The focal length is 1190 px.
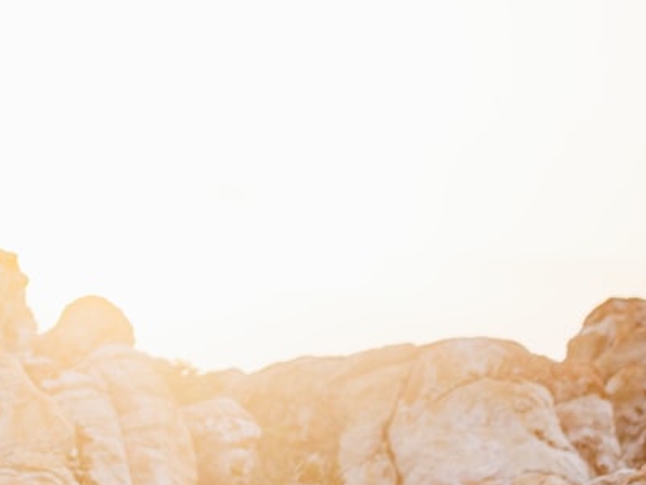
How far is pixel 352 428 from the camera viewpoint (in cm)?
4545

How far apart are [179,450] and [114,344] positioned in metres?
6.91

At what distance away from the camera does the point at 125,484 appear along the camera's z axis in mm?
35920

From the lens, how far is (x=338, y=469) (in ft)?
143

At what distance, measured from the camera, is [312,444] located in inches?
1798

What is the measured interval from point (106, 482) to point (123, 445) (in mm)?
2568

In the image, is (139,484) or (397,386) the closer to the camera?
(139,484)

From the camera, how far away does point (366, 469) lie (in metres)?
43.0

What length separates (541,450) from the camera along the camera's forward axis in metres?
41.2

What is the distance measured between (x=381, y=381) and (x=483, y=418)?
550cm

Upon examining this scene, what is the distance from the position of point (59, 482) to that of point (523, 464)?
15644 millimetres

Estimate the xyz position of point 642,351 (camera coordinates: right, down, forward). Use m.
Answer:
(14.75, 5.05, 57.58)

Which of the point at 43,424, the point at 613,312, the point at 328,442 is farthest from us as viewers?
the point at 613,312

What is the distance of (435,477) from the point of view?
135 ft

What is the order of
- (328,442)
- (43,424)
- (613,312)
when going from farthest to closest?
(613,312) > (328,442) > (43,424)

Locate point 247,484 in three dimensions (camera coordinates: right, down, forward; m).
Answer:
(-2.63, 8.22, 40.67)

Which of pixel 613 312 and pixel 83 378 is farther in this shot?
pixel 613 312

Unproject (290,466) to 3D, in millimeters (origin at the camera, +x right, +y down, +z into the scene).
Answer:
(-1247, 8156, 43703)

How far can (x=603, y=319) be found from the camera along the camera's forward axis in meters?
60.3

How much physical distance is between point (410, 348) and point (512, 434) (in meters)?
7.53

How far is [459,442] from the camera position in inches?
1651

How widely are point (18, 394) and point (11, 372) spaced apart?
2.95 ft

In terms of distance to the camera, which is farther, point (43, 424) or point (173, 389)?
point (173, 389)
